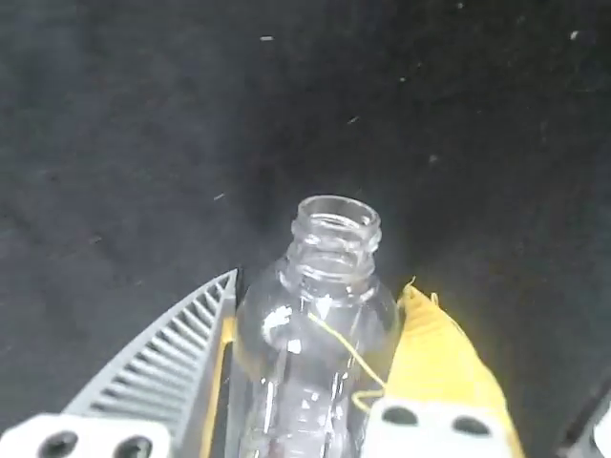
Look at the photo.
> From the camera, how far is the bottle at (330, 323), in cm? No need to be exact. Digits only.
10
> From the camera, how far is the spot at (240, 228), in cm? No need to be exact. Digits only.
14
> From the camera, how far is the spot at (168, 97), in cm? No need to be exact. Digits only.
12
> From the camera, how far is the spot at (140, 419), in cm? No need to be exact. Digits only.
8
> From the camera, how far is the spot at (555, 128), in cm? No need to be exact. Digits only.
12
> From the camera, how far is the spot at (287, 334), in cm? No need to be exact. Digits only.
10
